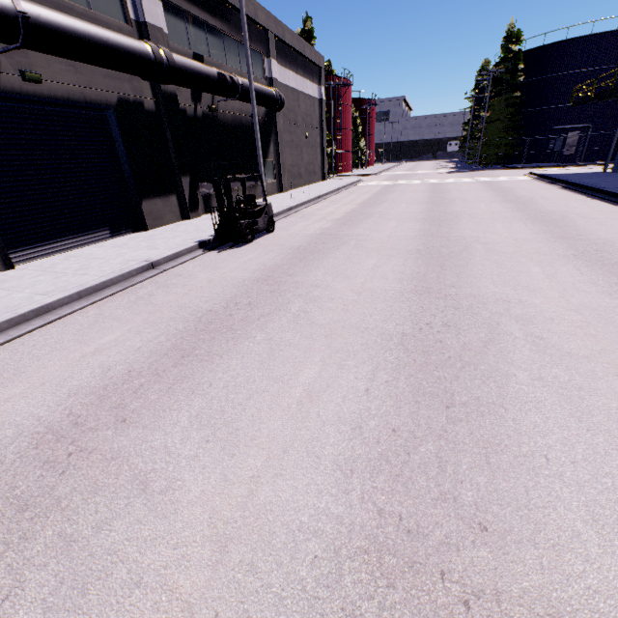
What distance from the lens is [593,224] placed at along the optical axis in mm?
10539

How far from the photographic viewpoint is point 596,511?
2.44 m

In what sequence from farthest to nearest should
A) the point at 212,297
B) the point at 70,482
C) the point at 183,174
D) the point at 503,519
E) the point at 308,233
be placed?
the point at 183,174, the point at 308,233, the point at 212,297, the point at 70,482, the point at 503,519

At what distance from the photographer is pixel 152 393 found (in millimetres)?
4047

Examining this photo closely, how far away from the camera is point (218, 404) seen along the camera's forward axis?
3.79 metres

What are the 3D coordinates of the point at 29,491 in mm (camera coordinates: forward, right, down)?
(2898, -2622, 1707)

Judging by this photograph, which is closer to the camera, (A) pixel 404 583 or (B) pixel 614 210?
(A) pixel 404 583

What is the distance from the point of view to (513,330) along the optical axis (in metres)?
4.87

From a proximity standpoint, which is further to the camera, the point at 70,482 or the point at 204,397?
the point at 204,397

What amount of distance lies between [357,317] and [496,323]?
89.2 inches

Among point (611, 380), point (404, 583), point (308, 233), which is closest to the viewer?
point (404, 583)

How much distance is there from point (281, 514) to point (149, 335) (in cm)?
408

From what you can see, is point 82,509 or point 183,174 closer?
point 82,509

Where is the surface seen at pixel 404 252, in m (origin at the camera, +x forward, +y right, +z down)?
(8.98, 2.77, -1.64)

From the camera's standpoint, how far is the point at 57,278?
311 inches

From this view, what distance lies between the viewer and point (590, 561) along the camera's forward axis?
7.06 ft

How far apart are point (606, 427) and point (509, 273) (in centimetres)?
462

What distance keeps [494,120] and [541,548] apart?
46.2m

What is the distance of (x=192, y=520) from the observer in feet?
8.41

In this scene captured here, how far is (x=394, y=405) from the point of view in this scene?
11.8 ft

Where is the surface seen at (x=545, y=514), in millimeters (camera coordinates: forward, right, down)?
(2441, 1865, 1621)

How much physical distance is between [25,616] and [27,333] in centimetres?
528

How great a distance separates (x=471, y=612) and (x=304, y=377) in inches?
104
